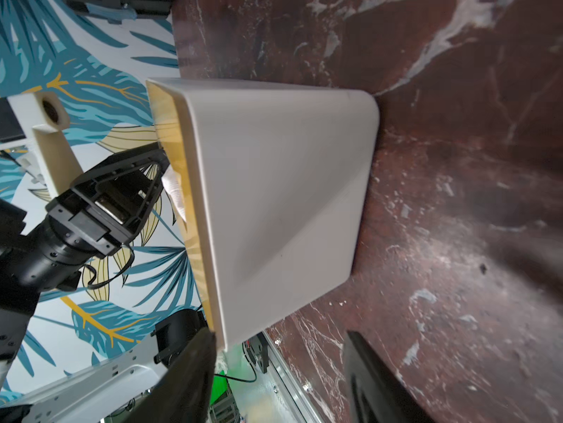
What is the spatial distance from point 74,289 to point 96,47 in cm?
47.0

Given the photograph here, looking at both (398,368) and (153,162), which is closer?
(398,368)

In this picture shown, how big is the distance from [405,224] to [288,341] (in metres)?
0.247

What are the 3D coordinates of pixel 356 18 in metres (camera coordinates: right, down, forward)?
(0.039, -0.095, 0.124)

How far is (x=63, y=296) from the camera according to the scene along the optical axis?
0.573m

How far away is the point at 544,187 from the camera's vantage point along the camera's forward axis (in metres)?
0.081

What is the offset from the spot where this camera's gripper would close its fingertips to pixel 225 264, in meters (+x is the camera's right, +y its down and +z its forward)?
(-0.023, -0.028, 0.006)

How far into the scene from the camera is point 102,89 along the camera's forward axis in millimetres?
501

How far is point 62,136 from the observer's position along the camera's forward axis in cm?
22.2

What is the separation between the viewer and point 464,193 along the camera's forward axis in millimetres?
101

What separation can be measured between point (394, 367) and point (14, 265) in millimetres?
351

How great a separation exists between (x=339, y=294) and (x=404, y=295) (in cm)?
6.1

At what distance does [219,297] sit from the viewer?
10.7cm

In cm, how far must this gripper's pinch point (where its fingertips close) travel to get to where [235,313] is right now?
3.0

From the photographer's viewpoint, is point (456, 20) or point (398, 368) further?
point (398, 368)

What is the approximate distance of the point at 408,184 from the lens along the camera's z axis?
0.399ft

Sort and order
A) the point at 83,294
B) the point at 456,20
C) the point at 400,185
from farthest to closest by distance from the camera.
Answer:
the point at 83,294
the point at 400,185
the point at 456,20

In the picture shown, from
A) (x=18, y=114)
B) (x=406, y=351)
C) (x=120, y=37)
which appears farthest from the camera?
(x=120, y=37)

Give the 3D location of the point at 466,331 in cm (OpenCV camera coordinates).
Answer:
(8.7, 5.2, 11.4)

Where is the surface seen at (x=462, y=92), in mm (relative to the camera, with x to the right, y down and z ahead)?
(71, -43, 93)

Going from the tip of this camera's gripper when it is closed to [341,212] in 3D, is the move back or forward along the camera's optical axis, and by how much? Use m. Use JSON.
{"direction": "forward", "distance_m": 0.040}

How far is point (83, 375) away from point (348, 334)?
0.873 metres

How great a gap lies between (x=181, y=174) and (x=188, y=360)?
61 mm

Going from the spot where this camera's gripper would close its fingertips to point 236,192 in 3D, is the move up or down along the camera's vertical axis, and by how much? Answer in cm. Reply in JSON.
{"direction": "up", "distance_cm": 5.6}

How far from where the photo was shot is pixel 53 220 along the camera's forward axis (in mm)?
227

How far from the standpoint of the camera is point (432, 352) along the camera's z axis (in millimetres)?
132
